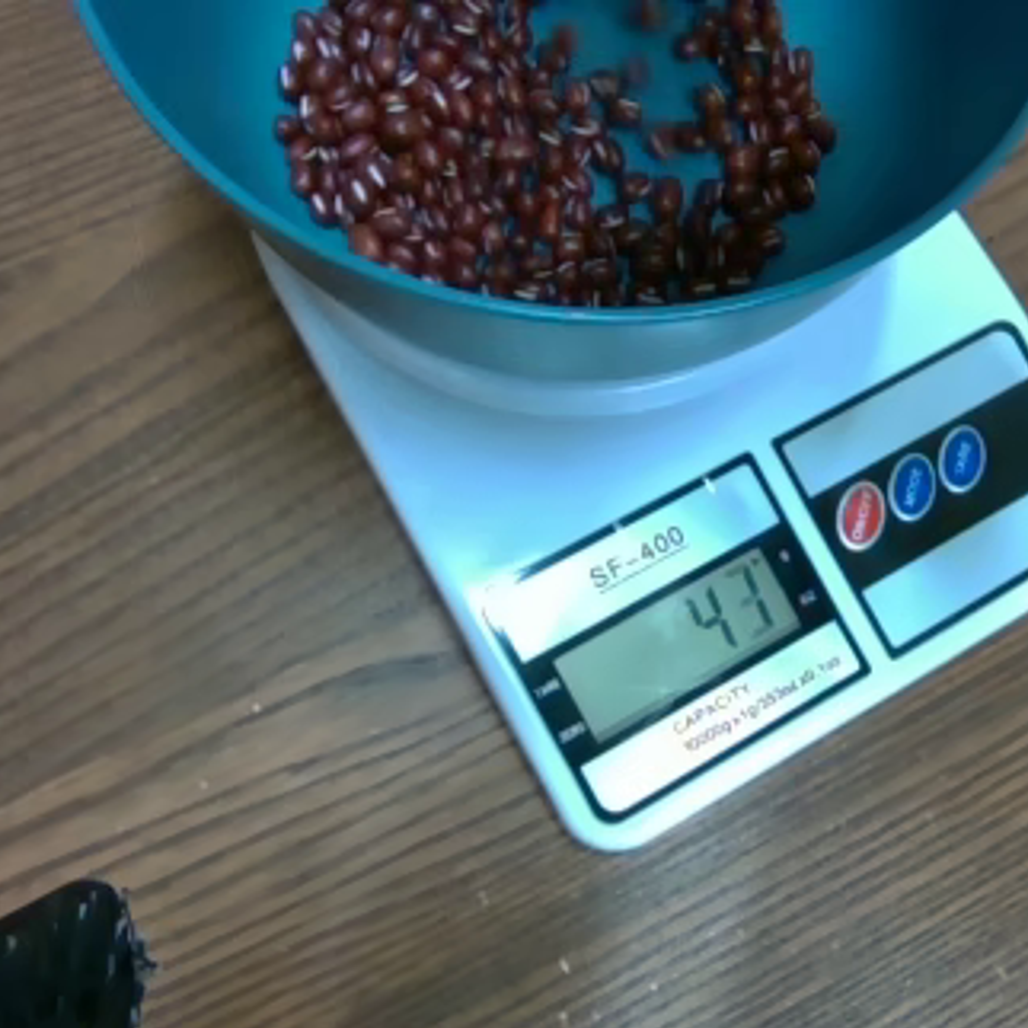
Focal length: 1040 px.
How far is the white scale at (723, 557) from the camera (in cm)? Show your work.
Real size ≈ 15.0 cm
Opposite edges: (427, 559), (985, 256)
Apparent size = √((985 - 427)² + (559 - 256)²) = 635 px
Depth = focal length × real size / apparent size = 1040 × 15.0 / 635 = 24.6 cm
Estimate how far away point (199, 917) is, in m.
0.217
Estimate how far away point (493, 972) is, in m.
0.221
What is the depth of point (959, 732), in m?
0.244
